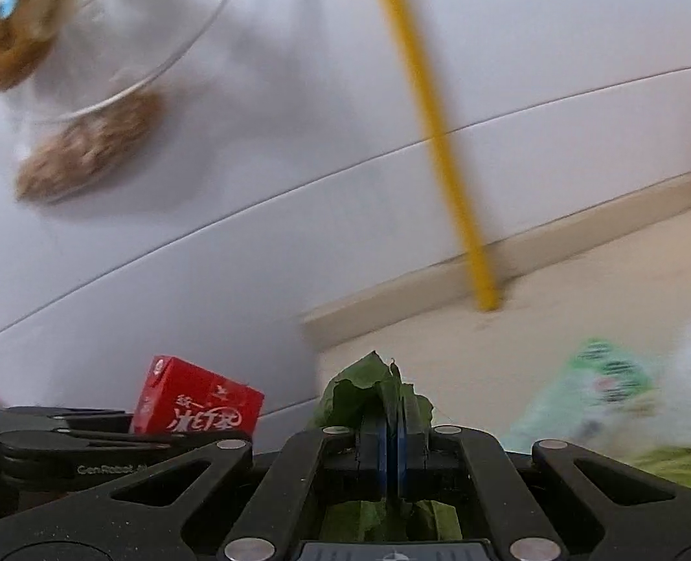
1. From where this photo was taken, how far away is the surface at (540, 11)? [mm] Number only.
373
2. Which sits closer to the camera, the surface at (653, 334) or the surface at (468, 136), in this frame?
surface at (653, 334)
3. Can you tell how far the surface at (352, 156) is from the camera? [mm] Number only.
448
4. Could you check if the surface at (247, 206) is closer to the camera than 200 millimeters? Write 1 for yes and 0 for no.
0
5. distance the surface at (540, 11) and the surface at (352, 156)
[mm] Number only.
229
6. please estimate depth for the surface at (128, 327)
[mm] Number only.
533
